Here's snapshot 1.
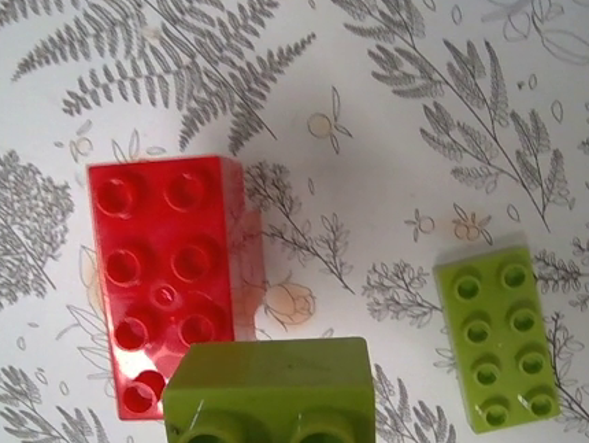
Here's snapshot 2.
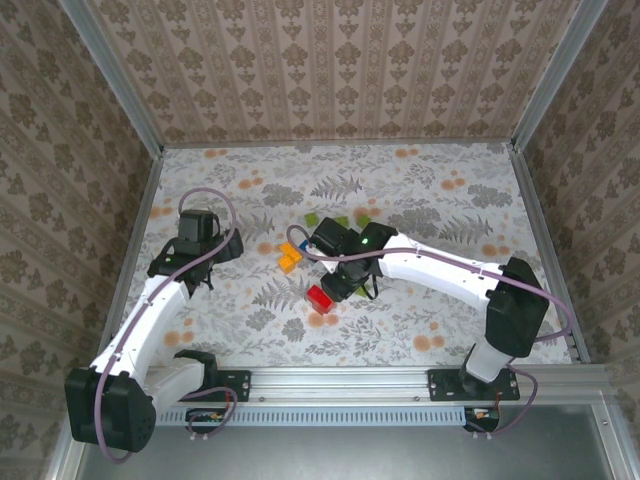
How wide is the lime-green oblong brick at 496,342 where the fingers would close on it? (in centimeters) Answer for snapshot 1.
3.2 cm
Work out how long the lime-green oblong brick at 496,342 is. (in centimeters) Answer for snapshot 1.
6.4 cm
